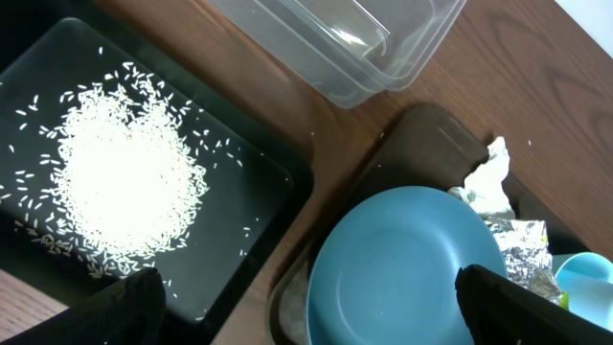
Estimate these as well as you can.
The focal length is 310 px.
What's the approach distance from the fingertips to the black tray at (261, 191)? Reply in plain English. Answer: Looks like 18.3cm.
How far from the camera would you say the wide blue bowl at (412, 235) is? Reply in plain English. Answer: 32.3cm.
Lateral offset direction of the wide blue bowl relative to the TCP: left or right? Reply in plain English. Answer: Right, as far as I can tell.
Could you tell me how far to the left or right the black tray at (261, 191) is from the fingers? Reply in plain English. Answer: About 4.4cm left, I think.
